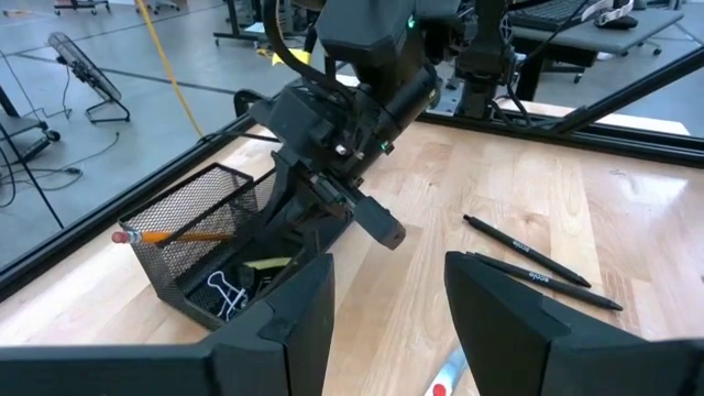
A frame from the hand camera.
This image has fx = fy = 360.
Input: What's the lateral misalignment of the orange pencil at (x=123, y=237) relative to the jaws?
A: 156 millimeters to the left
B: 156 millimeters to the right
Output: A: 156 millimeters to the left
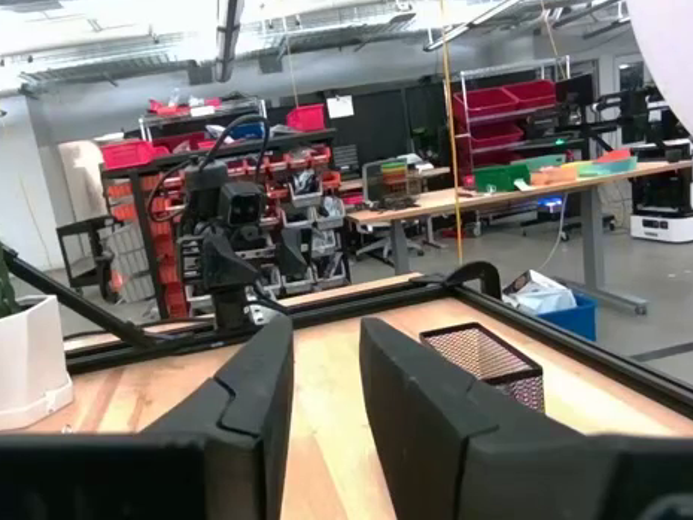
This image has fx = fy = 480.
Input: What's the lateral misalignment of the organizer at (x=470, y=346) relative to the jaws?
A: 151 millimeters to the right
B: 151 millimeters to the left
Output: A: 151 millimeters to the right
